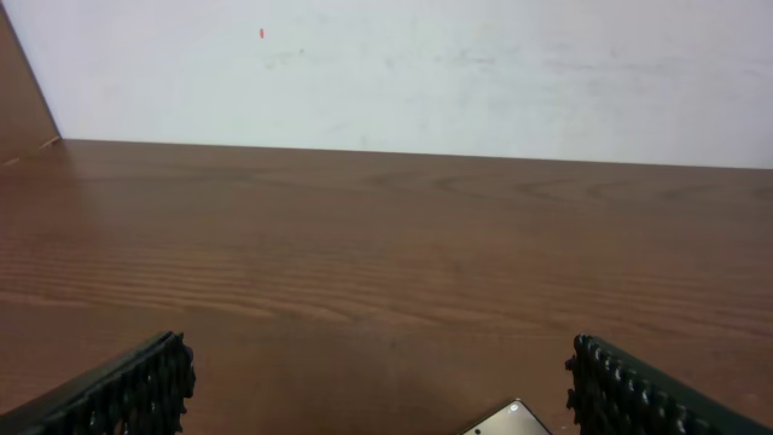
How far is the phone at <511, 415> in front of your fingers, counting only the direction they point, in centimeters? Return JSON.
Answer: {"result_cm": 9.5}
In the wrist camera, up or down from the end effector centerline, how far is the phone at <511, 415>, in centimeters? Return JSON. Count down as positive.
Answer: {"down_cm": 14.7}
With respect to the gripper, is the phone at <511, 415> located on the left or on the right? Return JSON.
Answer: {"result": "right"}
